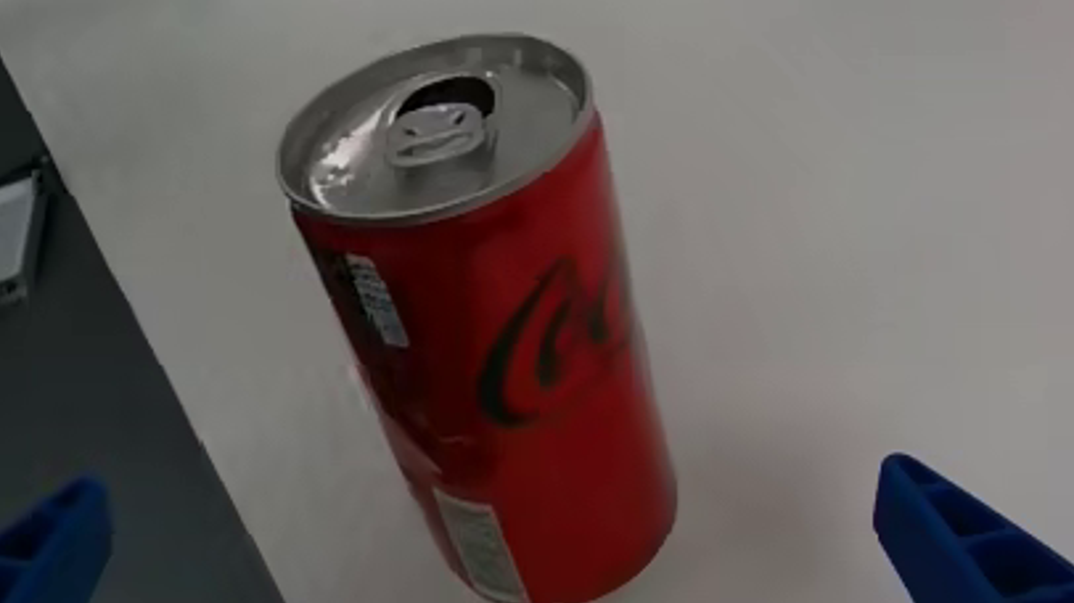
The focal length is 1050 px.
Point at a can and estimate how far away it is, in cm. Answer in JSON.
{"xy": [469, 239], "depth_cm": 14.9}
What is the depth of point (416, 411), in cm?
17.3
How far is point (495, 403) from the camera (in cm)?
16.7
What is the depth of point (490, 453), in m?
0.17
